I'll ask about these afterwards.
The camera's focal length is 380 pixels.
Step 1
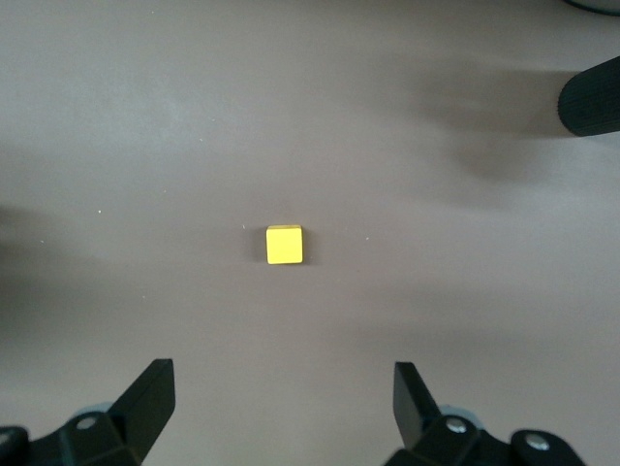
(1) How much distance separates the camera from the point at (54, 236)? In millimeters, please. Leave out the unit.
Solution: 573
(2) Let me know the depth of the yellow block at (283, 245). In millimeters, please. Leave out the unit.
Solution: 532
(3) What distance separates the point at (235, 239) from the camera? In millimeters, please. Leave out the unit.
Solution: 579
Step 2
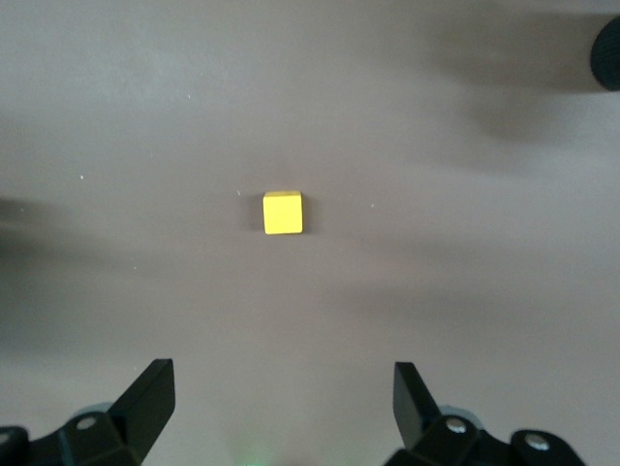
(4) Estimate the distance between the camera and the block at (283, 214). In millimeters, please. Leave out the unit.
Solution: 490
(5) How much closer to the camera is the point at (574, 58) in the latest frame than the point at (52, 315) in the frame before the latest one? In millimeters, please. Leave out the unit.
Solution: 99
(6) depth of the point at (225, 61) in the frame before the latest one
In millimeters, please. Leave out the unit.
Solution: 540
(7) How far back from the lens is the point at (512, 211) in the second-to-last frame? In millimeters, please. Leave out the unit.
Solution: 580
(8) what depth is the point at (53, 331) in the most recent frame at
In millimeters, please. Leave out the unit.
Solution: 582
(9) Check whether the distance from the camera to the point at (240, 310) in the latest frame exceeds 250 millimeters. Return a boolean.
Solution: true
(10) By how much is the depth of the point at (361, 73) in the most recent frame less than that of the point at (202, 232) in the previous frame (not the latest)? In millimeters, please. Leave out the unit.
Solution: 83
